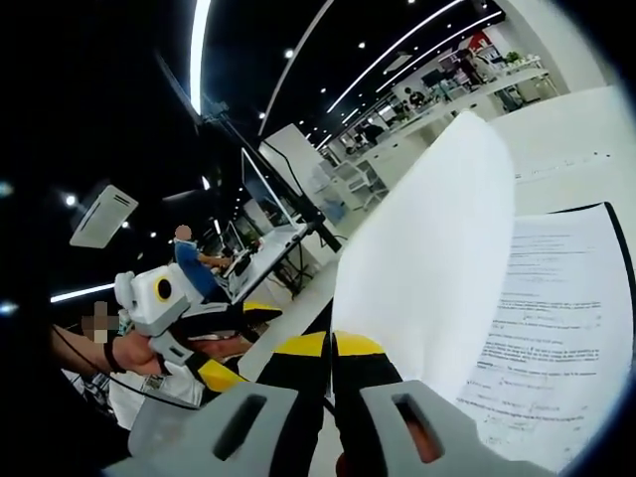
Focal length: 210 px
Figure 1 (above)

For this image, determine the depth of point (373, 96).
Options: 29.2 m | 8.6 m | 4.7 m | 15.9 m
4.7 m
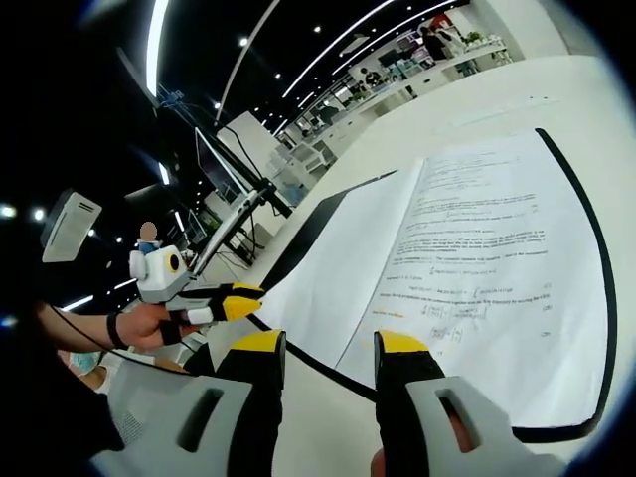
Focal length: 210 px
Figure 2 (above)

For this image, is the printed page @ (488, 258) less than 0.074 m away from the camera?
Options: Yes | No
No
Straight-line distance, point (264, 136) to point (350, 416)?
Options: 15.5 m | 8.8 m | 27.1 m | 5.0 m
5.0 m
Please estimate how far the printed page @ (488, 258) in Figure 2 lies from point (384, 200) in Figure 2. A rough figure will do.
0.2 m.
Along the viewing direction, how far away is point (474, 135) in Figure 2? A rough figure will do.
0.2 m.
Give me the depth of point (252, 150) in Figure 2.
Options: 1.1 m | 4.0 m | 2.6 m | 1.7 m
4.0 m
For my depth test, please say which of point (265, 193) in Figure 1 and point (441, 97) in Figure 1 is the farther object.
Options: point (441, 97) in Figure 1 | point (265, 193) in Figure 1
point (441, 97) in Figure 1
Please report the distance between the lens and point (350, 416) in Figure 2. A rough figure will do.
0.1 m.
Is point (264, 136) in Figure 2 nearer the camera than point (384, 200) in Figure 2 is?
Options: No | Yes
No
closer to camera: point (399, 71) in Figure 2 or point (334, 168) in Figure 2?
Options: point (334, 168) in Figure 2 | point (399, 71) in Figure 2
point (334, 168) in Figure 2
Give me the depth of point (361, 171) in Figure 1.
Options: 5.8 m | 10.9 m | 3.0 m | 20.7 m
3.0 m
